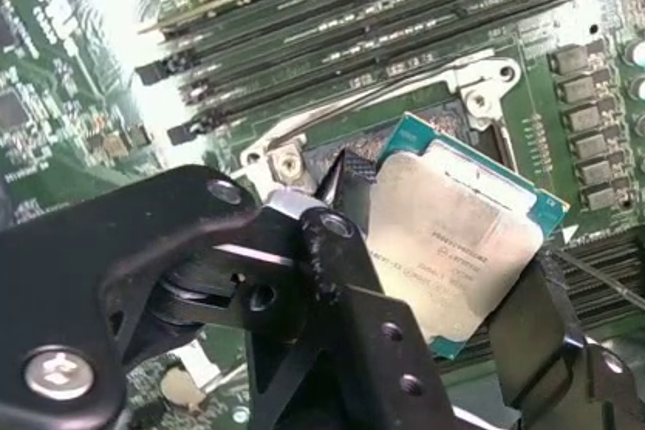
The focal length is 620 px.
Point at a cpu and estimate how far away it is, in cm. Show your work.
Pixel: (458, 251)
Edge pixels: (368, 194), (511, 286)
Span in the image = √((511 − 368)² + (286 − 194)²) = 170 px
Real span ≈ 4.3 cm
Distance = focal length × real span ÷ span in the image = 620 × 4.3 ÷ 170 = 15.7 cm
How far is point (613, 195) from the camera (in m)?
0.230
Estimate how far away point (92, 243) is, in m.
0.080
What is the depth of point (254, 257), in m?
0.105
